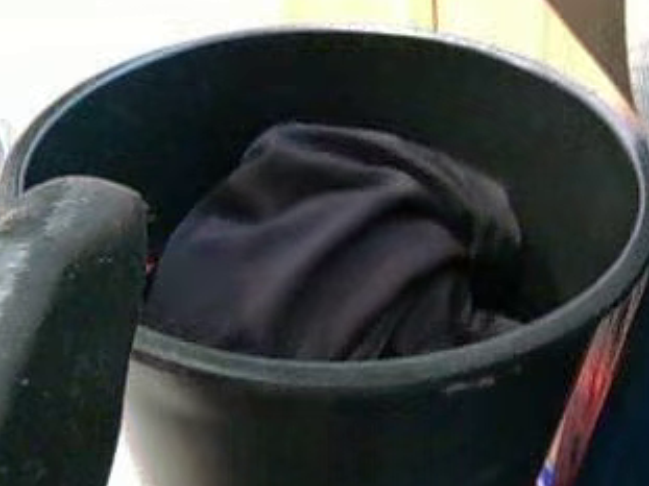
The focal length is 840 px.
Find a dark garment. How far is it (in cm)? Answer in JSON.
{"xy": [351, 243], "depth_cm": 44.4}
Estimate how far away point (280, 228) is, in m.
0.455
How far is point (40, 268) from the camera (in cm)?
7.0
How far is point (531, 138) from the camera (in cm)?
49.5
